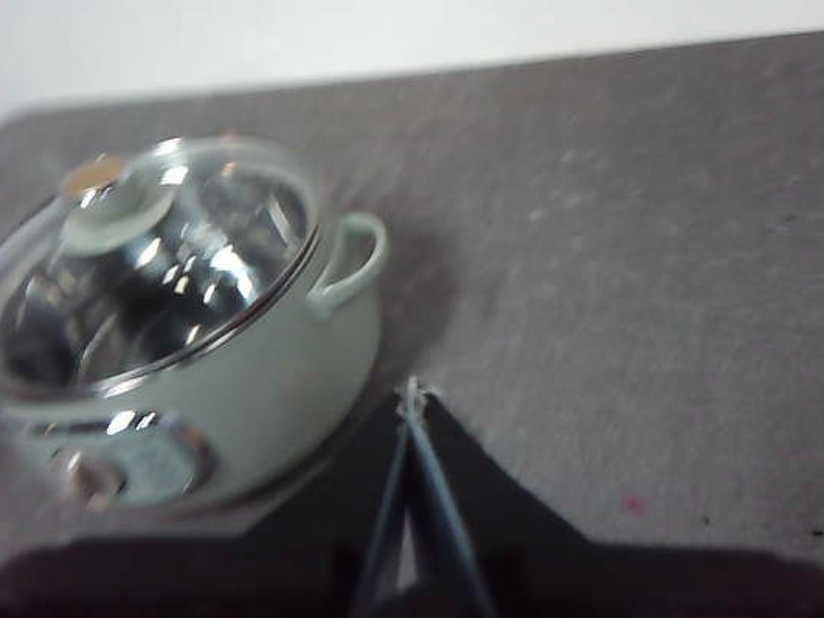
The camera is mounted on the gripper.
What is the two-direction offset between the gripper axis and the knob seen at (x=92, y=479)?
Left 176 mm, down 171 mm
Can you confirm the lid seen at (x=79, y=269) lies to the right of the end effector? Yes or no?
No
How far to go forward till I'm level with the lid?
353 mm
What's the camera's distance to the knob seen at (x=92, y=479)?
382 mm
